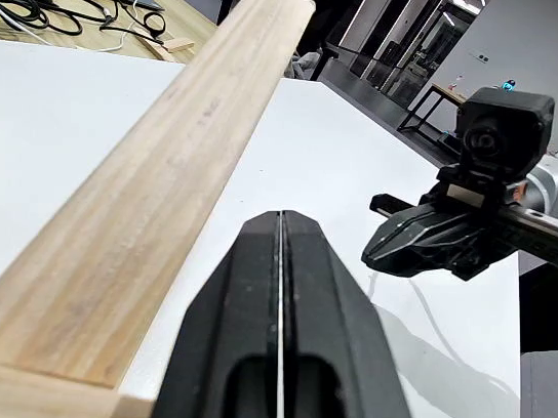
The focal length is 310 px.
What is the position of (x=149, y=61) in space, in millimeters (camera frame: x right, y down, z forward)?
(-216, -245, 523)

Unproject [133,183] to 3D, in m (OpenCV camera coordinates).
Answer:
(-0.045, -0.008, 0.098)

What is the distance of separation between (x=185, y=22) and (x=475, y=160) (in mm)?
858

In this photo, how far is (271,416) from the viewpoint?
0.177 feet

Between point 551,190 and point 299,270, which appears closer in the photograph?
point 299,270

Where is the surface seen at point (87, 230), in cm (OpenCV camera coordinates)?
(-5.3, 0.6, 8.7)

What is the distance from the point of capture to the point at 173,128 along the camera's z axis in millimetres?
110

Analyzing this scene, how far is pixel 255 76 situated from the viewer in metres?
0.130

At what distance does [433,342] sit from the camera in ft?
1.071

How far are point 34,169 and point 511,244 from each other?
373mm

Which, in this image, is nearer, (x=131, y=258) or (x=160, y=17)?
(x=131, y=258)

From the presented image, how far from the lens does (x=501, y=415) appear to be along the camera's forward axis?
0.966 ft

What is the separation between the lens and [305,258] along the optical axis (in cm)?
7.0

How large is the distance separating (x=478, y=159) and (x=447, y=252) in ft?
0.228

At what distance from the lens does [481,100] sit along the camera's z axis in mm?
201

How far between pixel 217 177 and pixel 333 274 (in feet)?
0.192

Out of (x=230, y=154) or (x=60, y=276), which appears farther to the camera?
(x=230, y=154)

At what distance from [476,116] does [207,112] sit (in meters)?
0.181

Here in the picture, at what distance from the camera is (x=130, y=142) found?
10.4cm

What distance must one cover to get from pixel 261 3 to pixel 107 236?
4.96 inches

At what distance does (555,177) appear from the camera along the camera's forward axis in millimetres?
256

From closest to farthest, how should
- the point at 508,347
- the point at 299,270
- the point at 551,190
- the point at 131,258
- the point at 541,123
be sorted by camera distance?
the point at 299,270 < the point at 131,258 < the point at 541,123 < the point at 551,190 < the point at 508,347

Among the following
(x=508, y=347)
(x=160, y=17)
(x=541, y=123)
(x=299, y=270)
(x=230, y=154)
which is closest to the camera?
(x=299, y=270)
